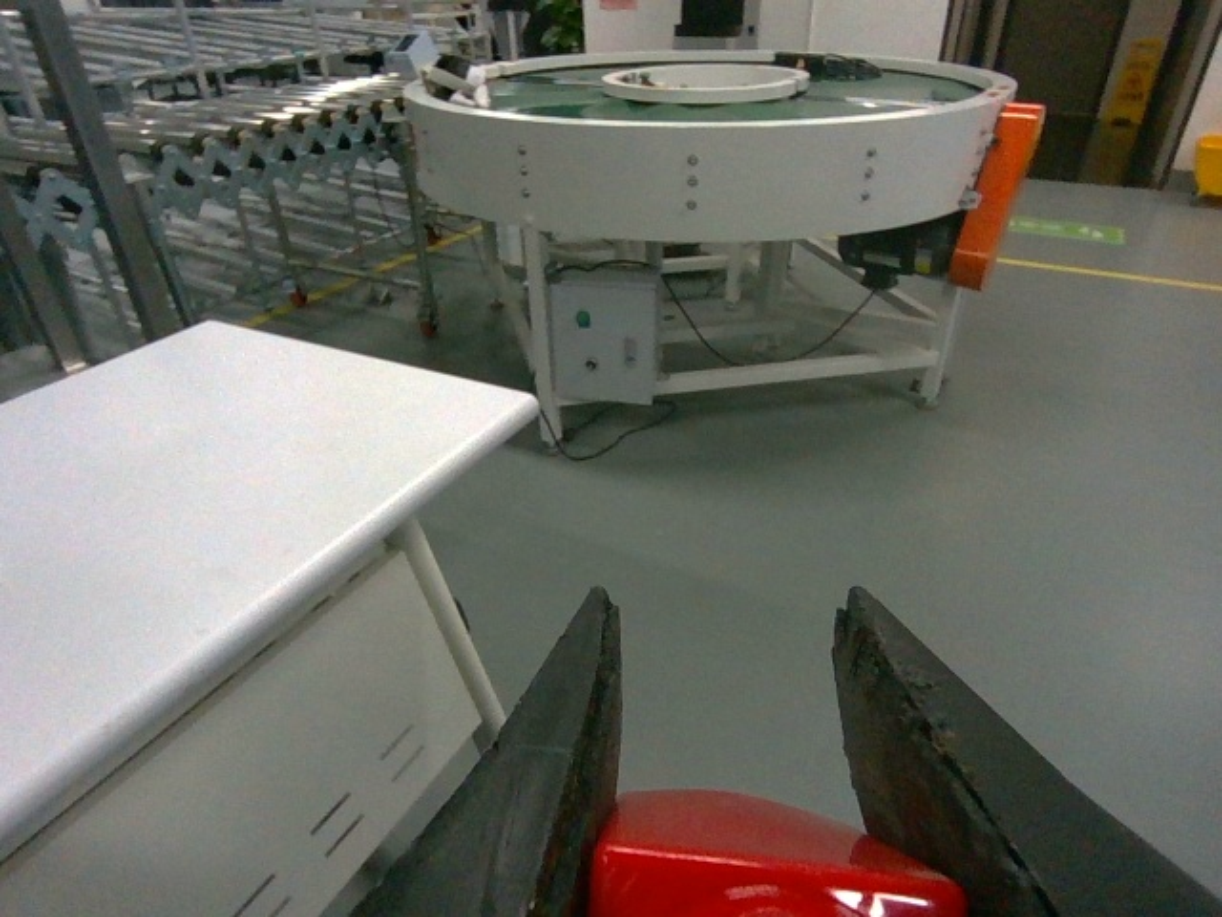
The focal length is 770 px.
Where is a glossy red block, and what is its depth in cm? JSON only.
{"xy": [774, 866], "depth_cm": 6.4}
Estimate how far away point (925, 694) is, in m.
0.075
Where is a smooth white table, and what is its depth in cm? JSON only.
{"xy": [174, 497], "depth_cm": 61.5}
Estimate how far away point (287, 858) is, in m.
0.719
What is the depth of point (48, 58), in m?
1.005
